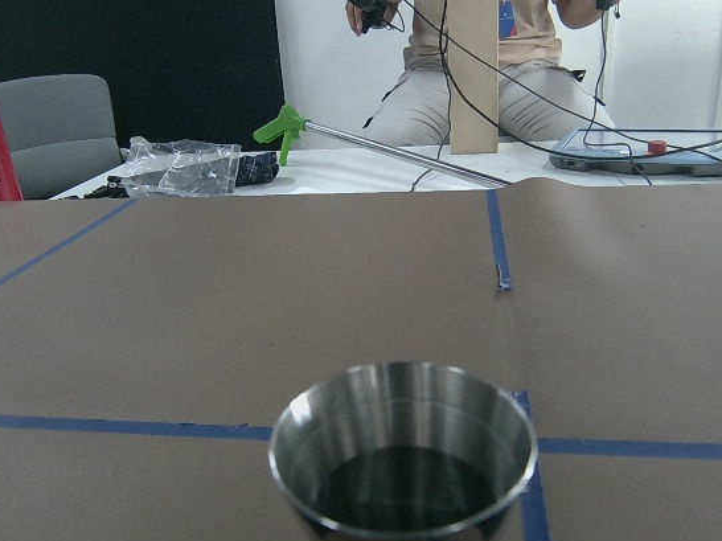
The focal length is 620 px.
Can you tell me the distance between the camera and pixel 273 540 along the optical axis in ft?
0.791

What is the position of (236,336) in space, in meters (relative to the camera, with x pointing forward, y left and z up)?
(0.393, 0.079, -0.042)

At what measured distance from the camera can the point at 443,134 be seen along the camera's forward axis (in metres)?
1.419

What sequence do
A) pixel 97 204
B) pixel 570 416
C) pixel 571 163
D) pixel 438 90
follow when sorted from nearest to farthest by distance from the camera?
pixel 570 416 → pixel 97 204 → pixel 571 163 → pixel 438 90

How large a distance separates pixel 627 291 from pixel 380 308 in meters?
0.165

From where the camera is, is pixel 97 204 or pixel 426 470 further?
pixel 97 204

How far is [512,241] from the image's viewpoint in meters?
0.505

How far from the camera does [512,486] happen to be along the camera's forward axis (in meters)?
0.111

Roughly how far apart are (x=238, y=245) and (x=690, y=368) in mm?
365

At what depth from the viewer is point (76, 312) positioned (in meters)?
0.444

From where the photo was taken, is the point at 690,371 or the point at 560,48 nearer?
the point at 690,371

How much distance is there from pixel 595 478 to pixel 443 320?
15.2 centimetres

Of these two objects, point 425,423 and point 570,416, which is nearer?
point 425,423

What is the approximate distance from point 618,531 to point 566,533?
0.019 m

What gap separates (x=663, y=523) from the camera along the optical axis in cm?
23.4

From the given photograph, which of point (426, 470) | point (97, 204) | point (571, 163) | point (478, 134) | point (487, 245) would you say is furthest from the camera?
point (478, 134)

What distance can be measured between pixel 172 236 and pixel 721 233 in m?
0.475

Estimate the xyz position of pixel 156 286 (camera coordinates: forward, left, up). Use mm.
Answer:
(475, 157, -12)

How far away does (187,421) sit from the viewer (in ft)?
1.034

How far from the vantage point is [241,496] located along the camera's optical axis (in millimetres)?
264

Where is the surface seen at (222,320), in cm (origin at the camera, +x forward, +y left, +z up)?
(41.5, 9.3, -3.4)

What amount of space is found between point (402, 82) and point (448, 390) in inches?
60.01

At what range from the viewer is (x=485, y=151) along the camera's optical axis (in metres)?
1.212
